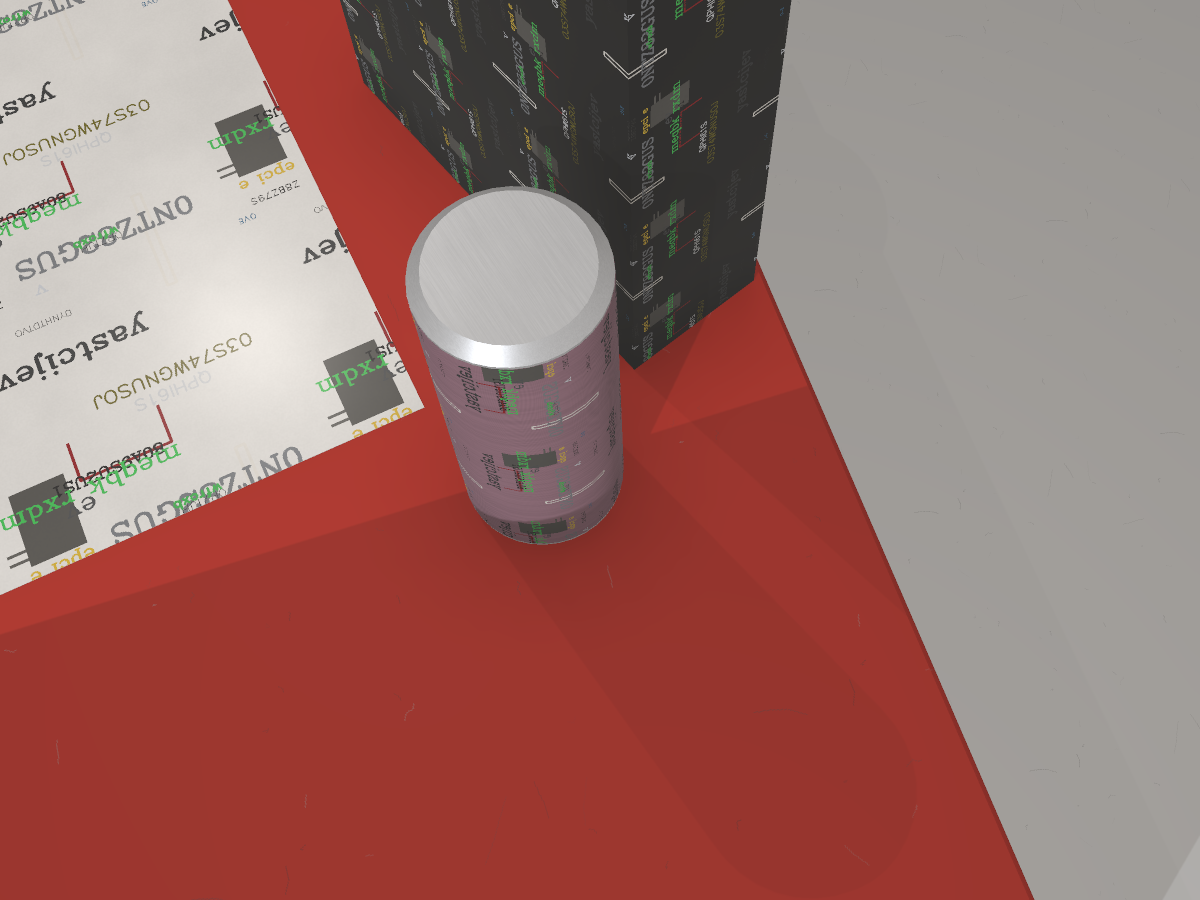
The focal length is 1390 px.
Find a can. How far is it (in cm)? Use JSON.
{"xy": [524, 357], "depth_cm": 34.0}
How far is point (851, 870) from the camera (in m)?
0.41
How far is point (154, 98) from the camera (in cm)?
53.9
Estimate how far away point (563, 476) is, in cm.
40.7
